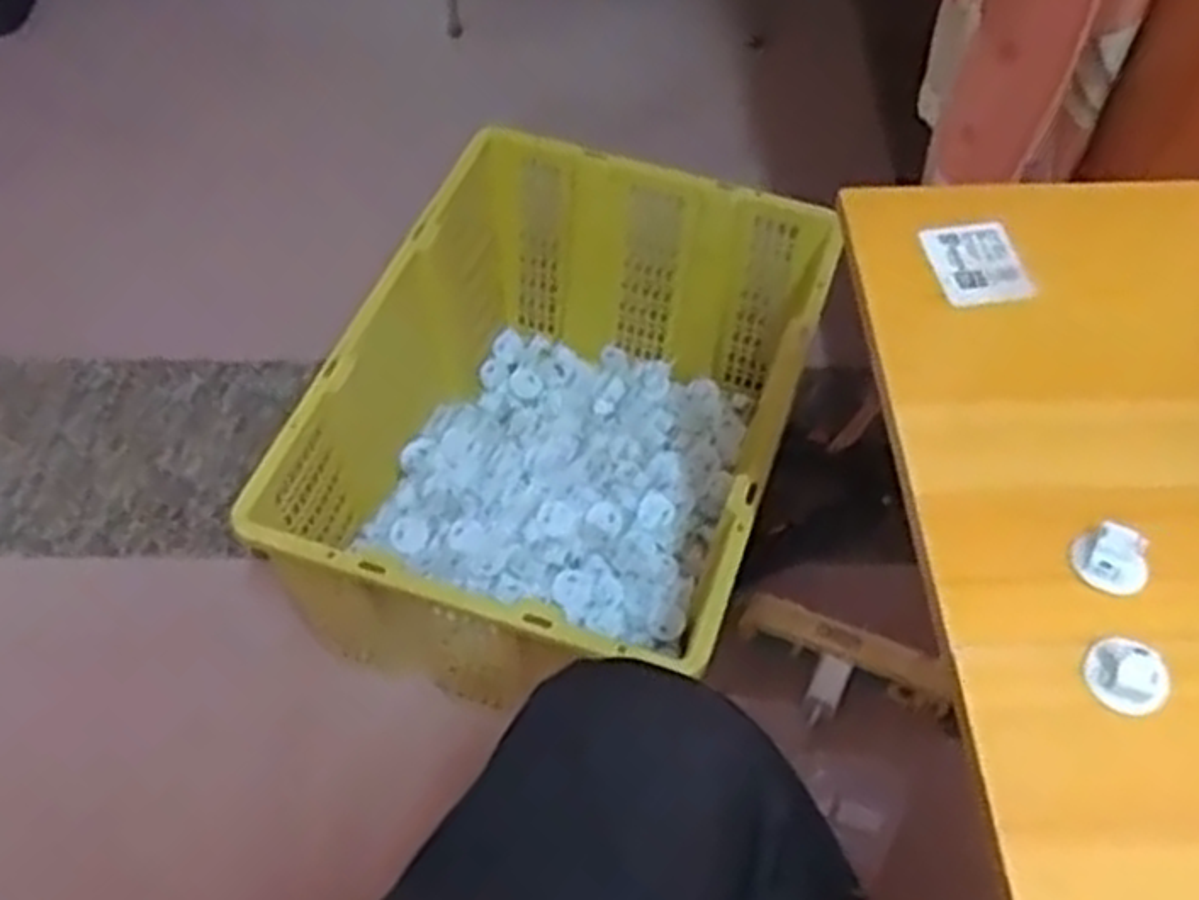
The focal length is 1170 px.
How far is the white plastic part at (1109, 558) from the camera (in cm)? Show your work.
Endpoints: (1070, 559), (1146, 559)
True size ~ 3.4 cm
Size in pixels = 1146 - 1070 = 76 px
Distance from the camera = focal length * true size / size in pixels = 1170 * 3.4 / 76 = 52.3 cm
